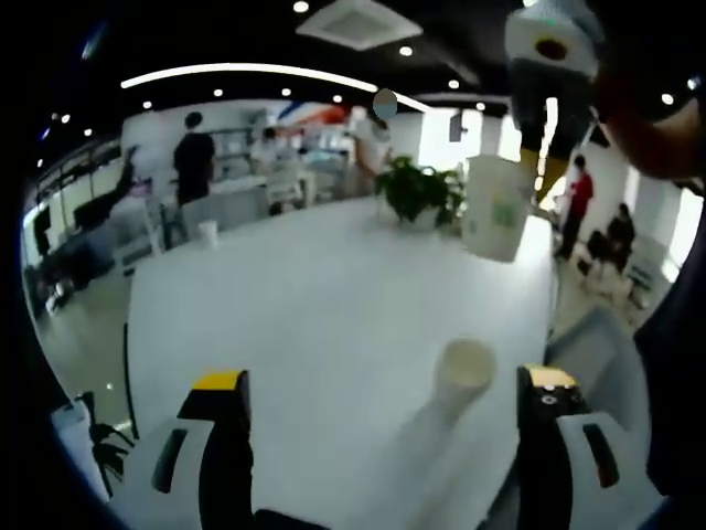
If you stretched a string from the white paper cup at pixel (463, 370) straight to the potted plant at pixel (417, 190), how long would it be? I'd say 70.0 cm.
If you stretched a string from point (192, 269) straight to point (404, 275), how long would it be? I'd say 65.8 cm.
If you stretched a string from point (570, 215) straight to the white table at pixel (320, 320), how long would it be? I'd say 358.2 cm.
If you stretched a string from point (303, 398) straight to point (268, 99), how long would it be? I'd say 547.2 cm.
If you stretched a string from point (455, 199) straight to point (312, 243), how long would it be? I'd say 57.1 cm.
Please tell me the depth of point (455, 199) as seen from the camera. Estimated at 86.8 cm.
